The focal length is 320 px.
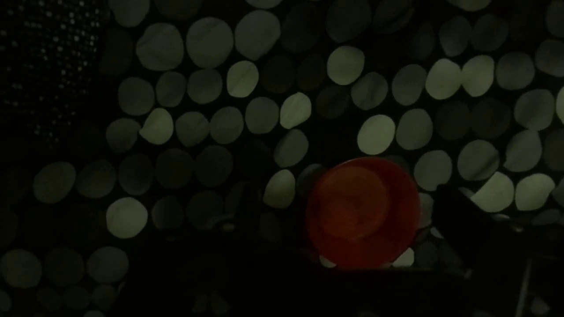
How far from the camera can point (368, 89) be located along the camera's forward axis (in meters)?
0.356

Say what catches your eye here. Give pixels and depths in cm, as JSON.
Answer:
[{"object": "red bowl", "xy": [361, 211], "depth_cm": 37.1}]

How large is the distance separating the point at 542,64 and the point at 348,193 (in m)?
0.251

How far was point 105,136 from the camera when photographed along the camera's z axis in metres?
0.364

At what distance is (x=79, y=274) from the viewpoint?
0.381 metres

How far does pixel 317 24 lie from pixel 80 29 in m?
0.232

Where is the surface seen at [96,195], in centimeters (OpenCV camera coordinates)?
(-21.7, 4.1, 37.1)

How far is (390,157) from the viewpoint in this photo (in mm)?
361

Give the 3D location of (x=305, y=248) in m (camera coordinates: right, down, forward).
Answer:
(0.024, 0.104, 0.376)

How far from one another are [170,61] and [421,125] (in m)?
0.285

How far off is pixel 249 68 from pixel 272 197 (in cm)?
14.7

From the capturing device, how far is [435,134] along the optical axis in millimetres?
358

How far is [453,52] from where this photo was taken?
0.352 meters

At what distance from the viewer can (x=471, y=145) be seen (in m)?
0.355

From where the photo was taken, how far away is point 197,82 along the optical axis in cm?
35.8
